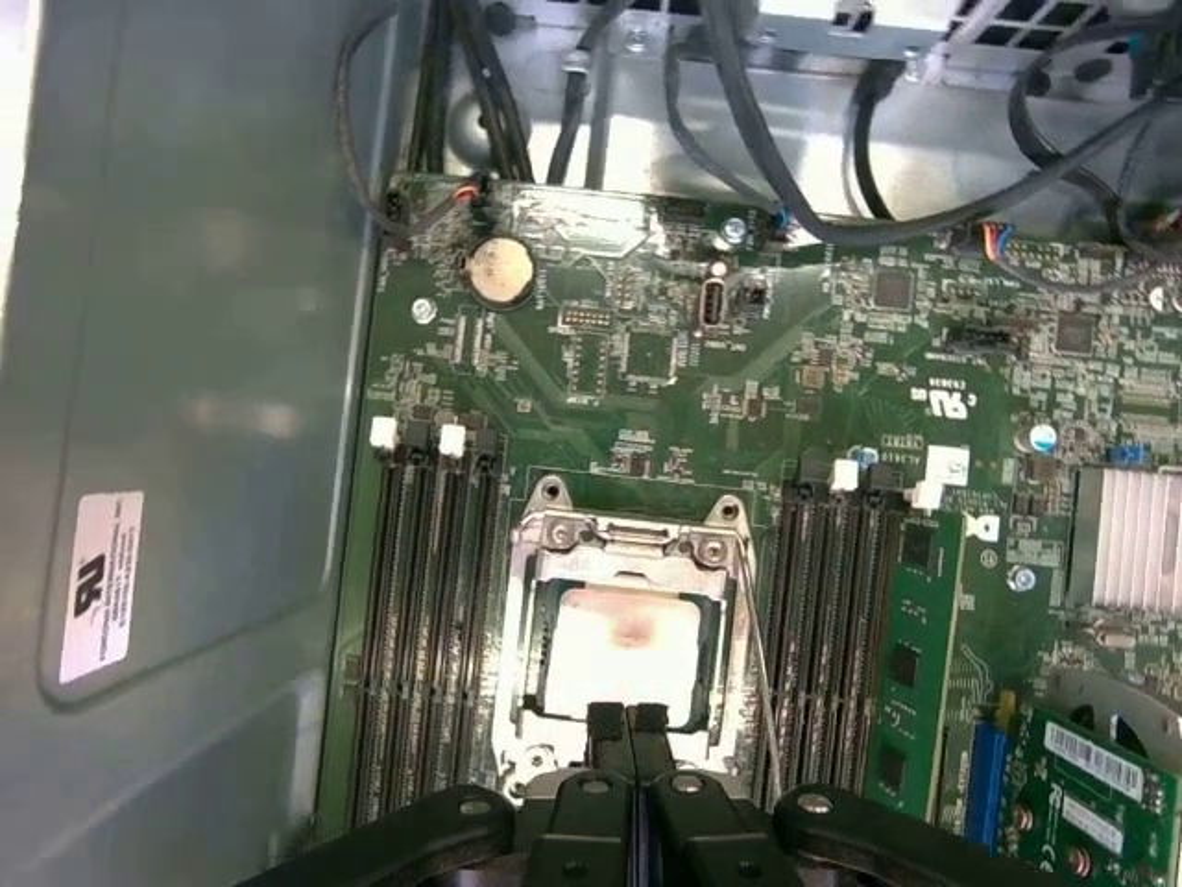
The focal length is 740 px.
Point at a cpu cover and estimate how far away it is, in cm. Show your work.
Pixel: (630, 540)
Opposite edges: (502, 638), (756, 617)
Size in pixels = √((756 − 502)² + (638 − 617)²) = 255 px
Real size ≈ 7.9 cm
Distance = focal length × real size ÷ size in pixels = 740 × 7.9 ÷ 255 = 22.9 cm
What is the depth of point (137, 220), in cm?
11.6
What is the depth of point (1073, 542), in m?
0.224
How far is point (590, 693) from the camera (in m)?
0.221
